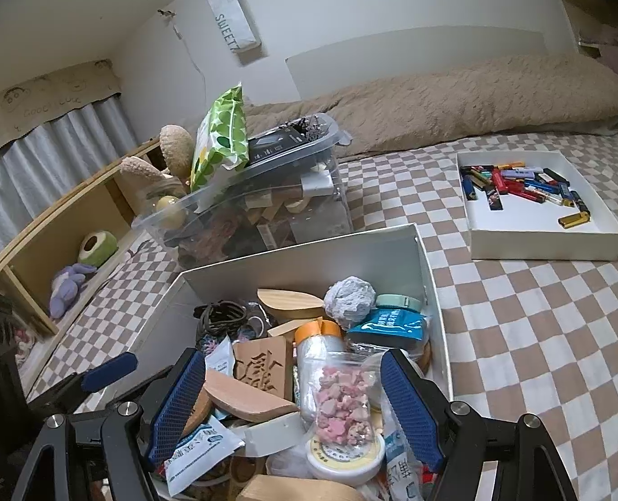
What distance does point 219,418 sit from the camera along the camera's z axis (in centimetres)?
19.0

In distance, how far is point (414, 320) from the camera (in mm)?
231

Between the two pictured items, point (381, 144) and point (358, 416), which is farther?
point (381, 144)

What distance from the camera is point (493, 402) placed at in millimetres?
182

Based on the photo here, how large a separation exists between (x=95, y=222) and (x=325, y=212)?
39.43 inches

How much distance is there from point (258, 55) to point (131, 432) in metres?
1.250

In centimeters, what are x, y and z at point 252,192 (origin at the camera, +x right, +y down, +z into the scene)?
(-8.3, -8.8, 40.1)

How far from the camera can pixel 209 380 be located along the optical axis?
0.205m

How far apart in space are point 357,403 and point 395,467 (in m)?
0.052

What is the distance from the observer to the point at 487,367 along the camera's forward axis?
0.214 m

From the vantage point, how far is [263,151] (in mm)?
386

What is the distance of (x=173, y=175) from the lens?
0.413 meters

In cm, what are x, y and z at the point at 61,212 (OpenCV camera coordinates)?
(-71.9, -13.7, 57.0)

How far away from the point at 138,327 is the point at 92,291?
340 millimetres

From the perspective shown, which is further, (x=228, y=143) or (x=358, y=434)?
(x=228, y=143)

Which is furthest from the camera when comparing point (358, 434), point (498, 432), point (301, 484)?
point (358, 434)

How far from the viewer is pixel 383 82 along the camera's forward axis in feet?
2.724

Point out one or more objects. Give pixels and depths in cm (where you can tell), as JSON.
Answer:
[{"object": "white box", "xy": [305, 258], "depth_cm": 30.4}, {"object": "full clear plastic bin", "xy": [247, 204]}]
